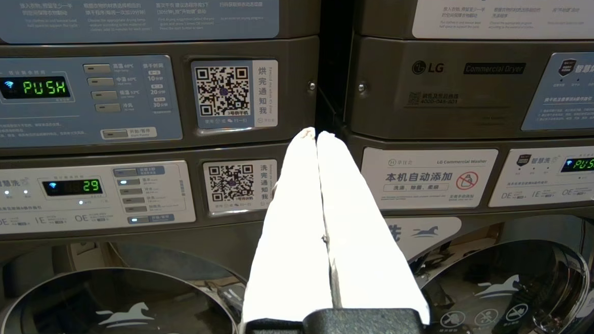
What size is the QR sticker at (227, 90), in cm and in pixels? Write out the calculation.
True size ≈ 6.3 cm
Edges: (197, 91), (250, 90)
Size in the image = √((250 - 197)² + (91 - 90)²) = 53 px
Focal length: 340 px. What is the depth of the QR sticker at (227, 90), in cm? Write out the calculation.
Distance = focal length × true size / size in the image = 340 × 6.3 / 53 = 40.4 cm
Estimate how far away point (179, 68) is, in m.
0.380
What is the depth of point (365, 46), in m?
0.412
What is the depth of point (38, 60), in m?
0.358
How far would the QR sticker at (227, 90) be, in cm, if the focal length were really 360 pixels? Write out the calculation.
Distance = focal length × true size / size in the image = 360 × 6.3 / 53 = 42.8 cm
